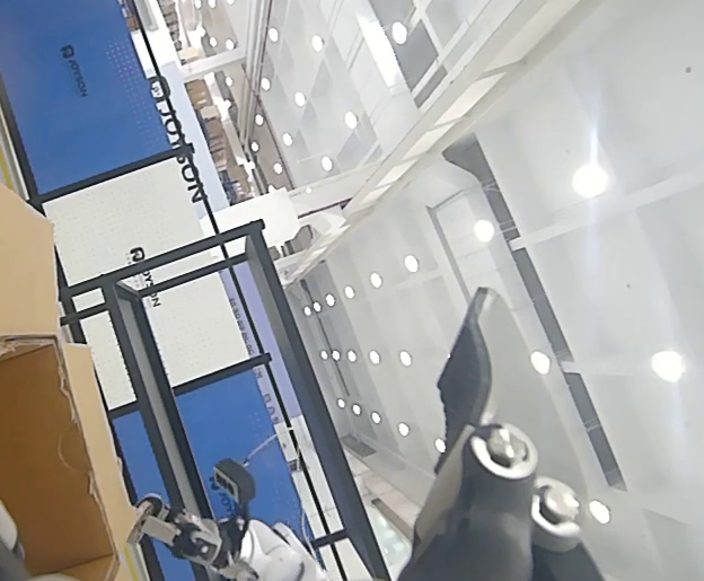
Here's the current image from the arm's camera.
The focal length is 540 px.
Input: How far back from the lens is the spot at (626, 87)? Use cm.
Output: 481.8 cm.
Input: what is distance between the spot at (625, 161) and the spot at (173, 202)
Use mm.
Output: 3697 mm.
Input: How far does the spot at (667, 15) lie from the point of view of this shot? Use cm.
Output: 463.5 cm.
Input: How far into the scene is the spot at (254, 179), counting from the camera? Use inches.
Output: 221.3 in.
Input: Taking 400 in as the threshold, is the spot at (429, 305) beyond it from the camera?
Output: No.
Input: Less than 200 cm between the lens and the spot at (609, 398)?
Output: No.
